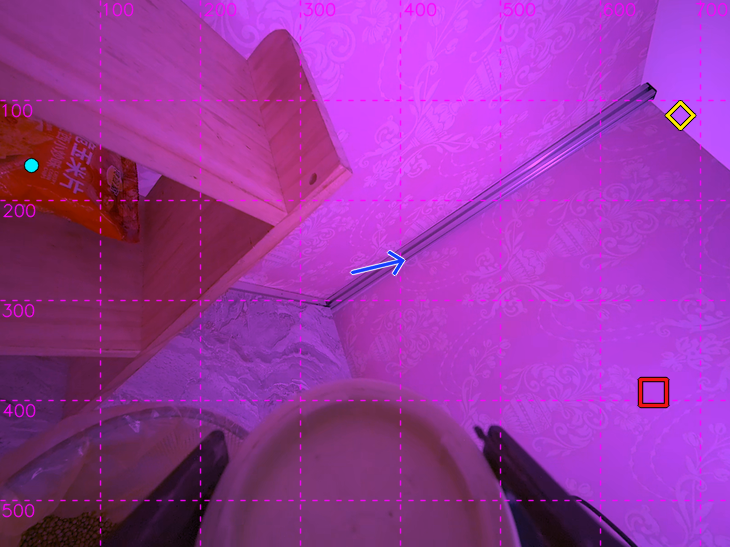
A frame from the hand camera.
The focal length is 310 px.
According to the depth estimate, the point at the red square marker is 60.8 centimeters from the camera.
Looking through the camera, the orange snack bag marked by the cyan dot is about 25.5 centimeters away.
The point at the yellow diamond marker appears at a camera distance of 65.4 centimeters.
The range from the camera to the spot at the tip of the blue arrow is 93.6 centimeters.
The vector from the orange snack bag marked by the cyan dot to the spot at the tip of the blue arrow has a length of 79.1 centimeters.
